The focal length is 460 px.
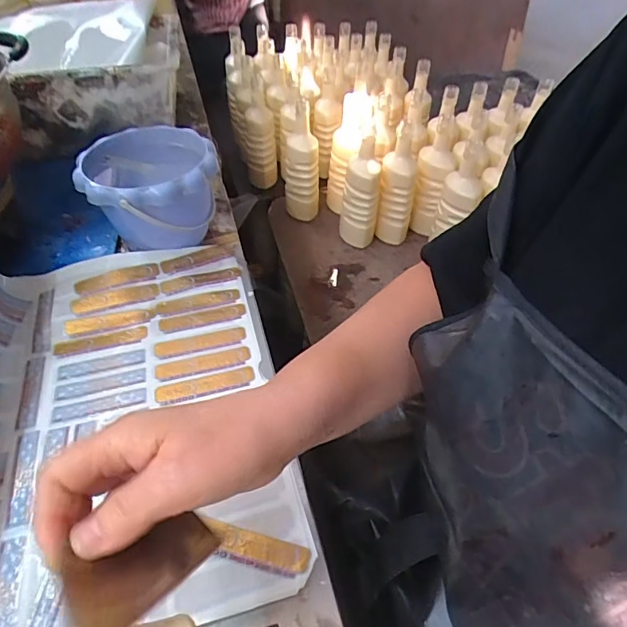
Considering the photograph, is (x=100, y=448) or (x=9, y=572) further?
(x=9, y=572)

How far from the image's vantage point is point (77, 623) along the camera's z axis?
0.677 feet

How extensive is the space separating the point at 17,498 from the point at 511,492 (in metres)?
0.370

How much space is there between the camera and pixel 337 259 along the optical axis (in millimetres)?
1019

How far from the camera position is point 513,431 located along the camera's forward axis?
0.711ft

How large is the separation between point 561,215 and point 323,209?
36.94 inches

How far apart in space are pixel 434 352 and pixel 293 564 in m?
0.194

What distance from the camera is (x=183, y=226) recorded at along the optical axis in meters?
0.524

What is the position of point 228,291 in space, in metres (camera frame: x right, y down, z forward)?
(-0.098, -0.025, 0.536)

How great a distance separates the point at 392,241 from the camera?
1.071m

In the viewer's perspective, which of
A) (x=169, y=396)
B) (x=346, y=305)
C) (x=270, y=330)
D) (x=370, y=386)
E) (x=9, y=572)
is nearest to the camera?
(x=370, y=386)

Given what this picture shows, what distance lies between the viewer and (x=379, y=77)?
136.9cm

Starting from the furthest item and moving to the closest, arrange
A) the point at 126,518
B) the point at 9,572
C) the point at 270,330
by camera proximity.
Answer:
the point at 270,330 → the point at 9,572 → the point at 126,518

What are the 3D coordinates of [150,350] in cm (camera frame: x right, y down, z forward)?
(-16.8, 3.8, 47.7)

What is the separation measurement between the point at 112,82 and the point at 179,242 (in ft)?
0.937

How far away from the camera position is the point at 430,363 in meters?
0.271

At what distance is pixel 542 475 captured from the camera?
203mm

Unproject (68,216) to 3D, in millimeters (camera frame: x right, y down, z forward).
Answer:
(-330, -130, 625)

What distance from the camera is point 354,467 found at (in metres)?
0.444

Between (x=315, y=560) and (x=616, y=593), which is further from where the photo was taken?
(x=315, y=560)

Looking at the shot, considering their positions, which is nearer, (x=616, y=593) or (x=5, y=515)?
(x=616, y=593)

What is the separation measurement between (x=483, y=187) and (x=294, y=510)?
70.5 cm

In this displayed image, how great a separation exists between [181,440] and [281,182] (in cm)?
108.1
